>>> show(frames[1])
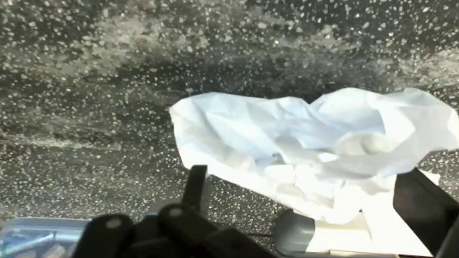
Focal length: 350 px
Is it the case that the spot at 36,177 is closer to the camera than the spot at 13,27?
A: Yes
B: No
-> B
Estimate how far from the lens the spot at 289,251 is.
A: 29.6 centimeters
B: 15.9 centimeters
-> A
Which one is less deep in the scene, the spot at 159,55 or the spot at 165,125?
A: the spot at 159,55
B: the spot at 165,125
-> A
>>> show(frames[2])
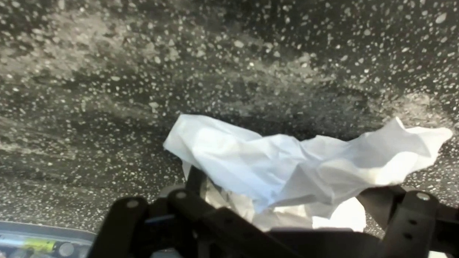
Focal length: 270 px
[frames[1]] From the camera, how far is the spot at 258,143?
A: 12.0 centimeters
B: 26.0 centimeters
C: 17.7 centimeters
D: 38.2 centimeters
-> C
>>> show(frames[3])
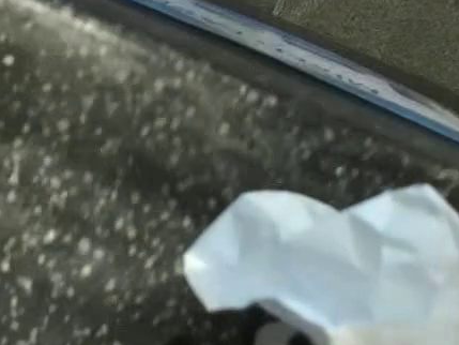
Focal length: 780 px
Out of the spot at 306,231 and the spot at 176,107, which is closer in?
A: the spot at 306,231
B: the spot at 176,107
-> A
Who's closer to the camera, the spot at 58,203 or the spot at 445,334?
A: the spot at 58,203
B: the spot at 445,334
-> B
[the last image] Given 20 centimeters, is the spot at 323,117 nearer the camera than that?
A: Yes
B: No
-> A
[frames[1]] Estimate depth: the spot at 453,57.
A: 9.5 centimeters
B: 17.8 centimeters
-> B
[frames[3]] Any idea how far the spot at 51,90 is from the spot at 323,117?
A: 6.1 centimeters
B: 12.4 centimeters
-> A
